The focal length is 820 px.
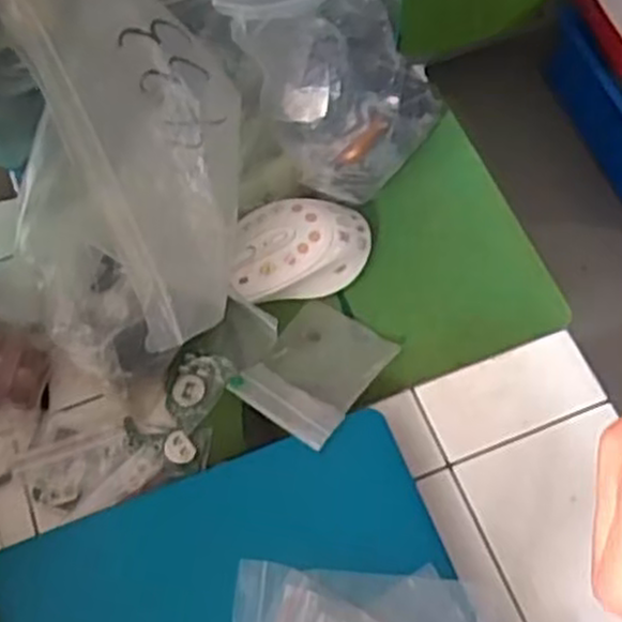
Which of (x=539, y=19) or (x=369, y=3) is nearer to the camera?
(x=369, y=3)

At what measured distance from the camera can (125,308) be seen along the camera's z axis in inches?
18.69

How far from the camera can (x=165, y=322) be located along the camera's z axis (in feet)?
1.474

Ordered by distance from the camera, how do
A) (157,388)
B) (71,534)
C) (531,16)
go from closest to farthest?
(71,534), (157,388), (531,16)

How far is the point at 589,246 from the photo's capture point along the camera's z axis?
1374mm

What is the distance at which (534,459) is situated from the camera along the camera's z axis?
1.605ft

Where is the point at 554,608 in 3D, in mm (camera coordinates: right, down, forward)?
(132, 162, 454)

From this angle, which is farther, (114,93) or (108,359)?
(108,359)

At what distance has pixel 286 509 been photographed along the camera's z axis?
46.8 cm

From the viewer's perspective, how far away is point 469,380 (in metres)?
0.510

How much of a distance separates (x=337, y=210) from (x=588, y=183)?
1001mm

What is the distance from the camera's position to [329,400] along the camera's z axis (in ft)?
1.590

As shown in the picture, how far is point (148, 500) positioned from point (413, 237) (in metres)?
0.237

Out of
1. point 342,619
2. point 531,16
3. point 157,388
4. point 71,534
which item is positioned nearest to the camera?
point 342,619

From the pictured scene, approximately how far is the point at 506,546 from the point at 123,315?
25.5 centimetres

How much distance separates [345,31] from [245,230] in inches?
5.39

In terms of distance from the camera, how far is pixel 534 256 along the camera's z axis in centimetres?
53.5

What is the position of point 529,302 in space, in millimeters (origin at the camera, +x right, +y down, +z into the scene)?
(138, -6, 524)

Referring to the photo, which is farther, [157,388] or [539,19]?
[539,19]

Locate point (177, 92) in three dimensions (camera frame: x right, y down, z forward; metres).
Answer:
(-0.071, -0.116, 0.430)

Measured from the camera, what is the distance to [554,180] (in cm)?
141.2

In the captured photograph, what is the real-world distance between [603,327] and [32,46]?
3.615ft

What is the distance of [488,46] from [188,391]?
1122 millimetres
